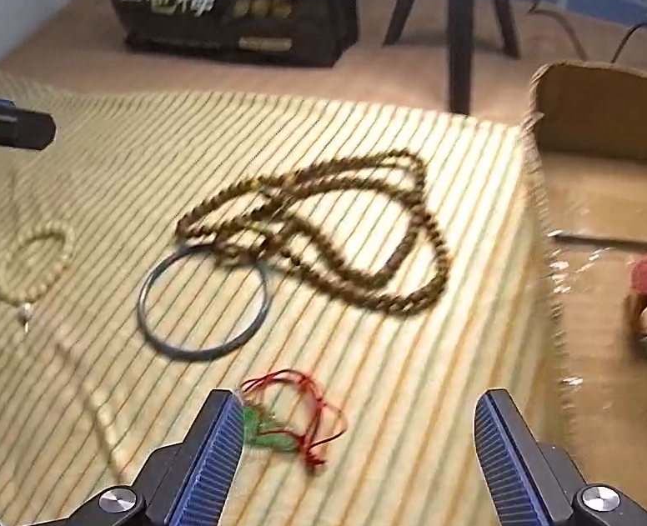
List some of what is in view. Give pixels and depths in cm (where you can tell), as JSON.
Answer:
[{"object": "thin dark ring bangle", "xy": [204, 301]}, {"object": "green charm", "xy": [269, 432], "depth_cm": 20.3}]

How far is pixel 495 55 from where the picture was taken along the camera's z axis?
40.1 cm

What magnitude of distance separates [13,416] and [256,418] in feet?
0.429

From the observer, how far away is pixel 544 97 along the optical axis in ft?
0.885

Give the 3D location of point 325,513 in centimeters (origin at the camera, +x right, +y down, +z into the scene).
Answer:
(0.0, 9.6, 18.1)

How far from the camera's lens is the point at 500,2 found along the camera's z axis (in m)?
0.356

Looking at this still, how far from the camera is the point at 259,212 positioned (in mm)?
284

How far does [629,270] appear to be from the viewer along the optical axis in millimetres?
230

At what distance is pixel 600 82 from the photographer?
0.841 ft

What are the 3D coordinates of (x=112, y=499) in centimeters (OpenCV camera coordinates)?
(-3.5, 3.8, 7.2)

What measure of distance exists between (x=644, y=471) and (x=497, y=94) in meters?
0.289

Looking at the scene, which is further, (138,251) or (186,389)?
(138,251)

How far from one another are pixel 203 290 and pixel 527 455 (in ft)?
0.659

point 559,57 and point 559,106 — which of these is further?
point 559,57

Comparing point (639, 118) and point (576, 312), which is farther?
point (639, 118)

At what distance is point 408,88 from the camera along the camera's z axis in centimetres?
36.8

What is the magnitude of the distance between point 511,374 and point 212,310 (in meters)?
0.143

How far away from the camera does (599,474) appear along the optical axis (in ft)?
0.557
